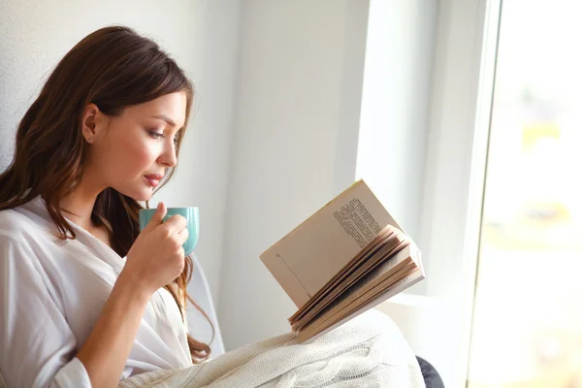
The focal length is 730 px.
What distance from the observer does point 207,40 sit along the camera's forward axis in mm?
2084

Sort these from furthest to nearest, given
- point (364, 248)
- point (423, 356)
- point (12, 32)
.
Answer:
1. point (423, 356)
2. point (12, 32)
3. point (364, 248)

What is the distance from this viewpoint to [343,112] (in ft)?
6.69

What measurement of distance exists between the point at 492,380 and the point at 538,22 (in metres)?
1.10

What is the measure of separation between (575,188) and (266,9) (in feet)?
3.46

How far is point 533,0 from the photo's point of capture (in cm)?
216

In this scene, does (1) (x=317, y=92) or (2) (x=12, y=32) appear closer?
(2) (x=12, y=32)

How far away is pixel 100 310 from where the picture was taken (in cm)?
133

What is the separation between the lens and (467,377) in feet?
7.54

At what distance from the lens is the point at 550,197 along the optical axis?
7.07 ft

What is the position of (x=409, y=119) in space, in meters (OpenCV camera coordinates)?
(0.37, -0.23, 2.27)

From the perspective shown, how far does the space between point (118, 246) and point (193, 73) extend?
645 millimetres

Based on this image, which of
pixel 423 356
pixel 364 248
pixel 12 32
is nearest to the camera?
pixel 364 248

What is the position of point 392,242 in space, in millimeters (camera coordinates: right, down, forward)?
(162, 77, 1159)

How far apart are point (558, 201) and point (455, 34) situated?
1.97ft

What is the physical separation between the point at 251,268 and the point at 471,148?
0.77m

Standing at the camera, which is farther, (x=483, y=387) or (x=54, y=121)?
(x=483, y=387)

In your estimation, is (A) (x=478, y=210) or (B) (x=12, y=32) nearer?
(B) (x=12, y=32)

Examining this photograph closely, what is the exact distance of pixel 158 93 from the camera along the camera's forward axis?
54.7 inches

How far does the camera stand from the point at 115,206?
1627mm

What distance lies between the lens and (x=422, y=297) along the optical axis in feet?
6.83

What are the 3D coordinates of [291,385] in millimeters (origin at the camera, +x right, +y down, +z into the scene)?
(1, 312, 1183)

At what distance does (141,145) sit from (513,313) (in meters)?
1.37
